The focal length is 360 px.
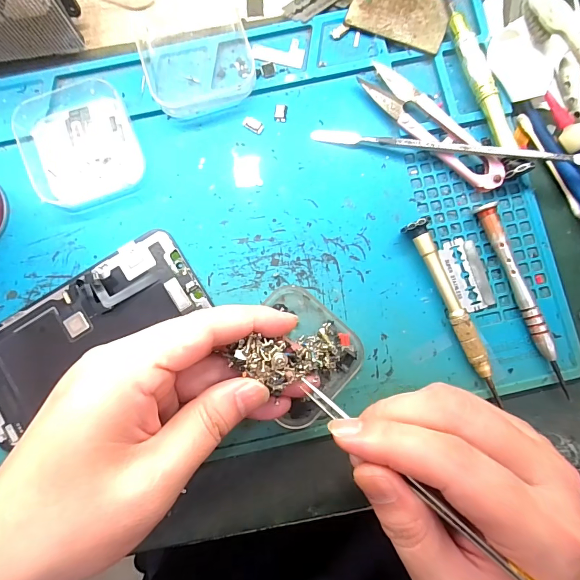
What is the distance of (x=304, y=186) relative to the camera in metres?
0.220

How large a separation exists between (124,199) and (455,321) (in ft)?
0.676

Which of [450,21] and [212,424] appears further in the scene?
[450,21]

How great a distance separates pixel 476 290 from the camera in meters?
0.214

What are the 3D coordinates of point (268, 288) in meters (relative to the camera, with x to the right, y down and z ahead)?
(-0.013, -0.001, 0.215)

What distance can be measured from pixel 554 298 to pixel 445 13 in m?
0.183

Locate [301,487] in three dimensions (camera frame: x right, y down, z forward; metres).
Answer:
(0.006, 0.111, 0.206)

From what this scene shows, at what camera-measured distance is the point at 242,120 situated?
0.727 ft

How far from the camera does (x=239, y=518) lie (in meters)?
0.206

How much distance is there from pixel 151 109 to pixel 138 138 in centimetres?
2.0

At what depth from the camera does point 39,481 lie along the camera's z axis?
12.2cm

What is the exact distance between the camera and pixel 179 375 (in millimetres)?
171

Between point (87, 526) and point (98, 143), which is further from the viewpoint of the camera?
point (98, 143)

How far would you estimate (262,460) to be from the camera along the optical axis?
0.686ft

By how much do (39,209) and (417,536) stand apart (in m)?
0.259

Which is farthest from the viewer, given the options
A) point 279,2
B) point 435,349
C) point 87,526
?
point 279,2

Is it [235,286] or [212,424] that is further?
[235,286]

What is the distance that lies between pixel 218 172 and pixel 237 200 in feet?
0.067

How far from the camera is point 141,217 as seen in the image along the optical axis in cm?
21.8

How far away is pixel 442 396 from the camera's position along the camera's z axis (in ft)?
0.492

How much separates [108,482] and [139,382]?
3.4cm

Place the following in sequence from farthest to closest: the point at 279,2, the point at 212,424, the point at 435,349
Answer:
the point at 279,2 > the point at 435,349 > the point at 212,424

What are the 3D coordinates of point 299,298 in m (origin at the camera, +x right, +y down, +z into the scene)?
(0.005, 0.005, 0.214)
